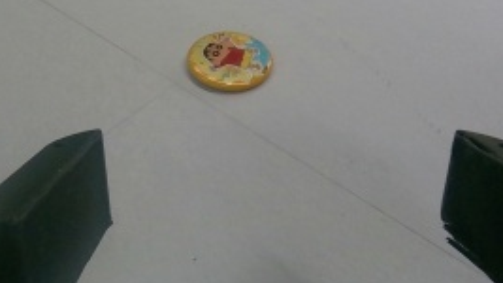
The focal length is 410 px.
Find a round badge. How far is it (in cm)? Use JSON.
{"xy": [228, 59], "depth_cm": 21.1}
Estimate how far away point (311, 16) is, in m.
0.251
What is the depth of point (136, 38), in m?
0.233
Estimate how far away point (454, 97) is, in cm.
20.9
